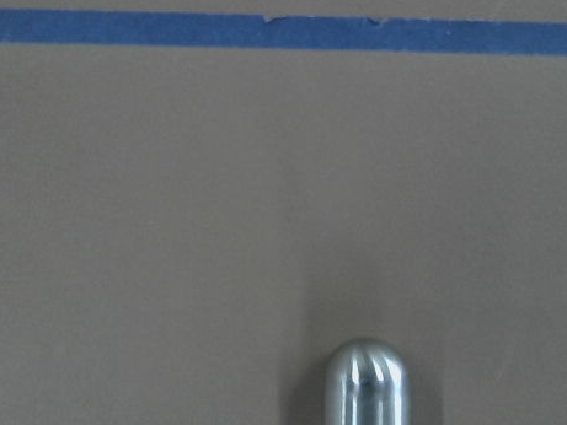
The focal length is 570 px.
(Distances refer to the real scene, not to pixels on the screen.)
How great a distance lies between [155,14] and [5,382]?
0.118 metres

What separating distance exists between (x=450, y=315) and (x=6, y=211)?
0.446ft

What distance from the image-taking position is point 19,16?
0.171 m

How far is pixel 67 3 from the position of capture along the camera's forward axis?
0.559 ft

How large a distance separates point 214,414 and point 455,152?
0.354ft

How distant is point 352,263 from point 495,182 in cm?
5.0

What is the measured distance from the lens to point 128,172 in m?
0.172

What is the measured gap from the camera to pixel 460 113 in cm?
17.0

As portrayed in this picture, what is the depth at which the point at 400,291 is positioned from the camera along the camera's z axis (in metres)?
0.172

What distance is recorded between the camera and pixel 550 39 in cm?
16.9

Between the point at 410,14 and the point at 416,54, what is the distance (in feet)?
0.039

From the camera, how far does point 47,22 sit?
17.1 cm

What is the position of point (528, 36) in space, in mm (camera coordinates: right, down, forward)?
(74, -53, 169)

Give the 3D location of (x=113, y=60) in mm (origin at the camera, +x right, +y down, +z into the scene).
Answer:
(-49, -44, 171)

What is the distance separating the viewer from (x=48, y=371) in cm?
17.4

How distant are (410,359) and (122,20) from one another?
0.434 ft

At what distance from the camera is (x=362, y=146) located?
0.171 metres

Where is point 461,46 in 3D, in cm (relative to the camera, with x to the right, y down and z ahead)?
(5.3, -5.0, 17.0)
